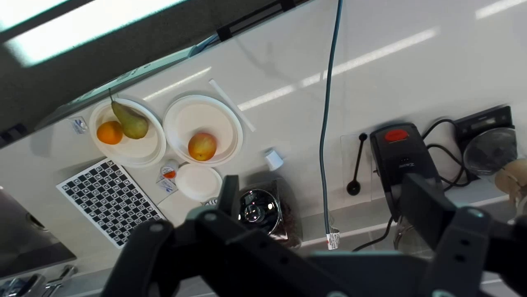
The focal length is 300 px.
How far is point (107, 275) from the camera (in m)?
1.156
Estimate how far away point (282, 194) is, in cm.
84.8
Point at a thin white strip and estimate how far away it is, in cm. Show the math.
Pixel: (229, 102)
Endpoints: (210, 80), (255, 130)
Apparent size = sqrt((255 - 210)**2 + (130 - 80)**2) = 67 px
True size ~ 17.8 cm
Distance = focal length * true size / apparent size = 300 * 17.8 / 67 = 79.7 cm
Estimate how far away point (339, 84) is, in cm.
74.1
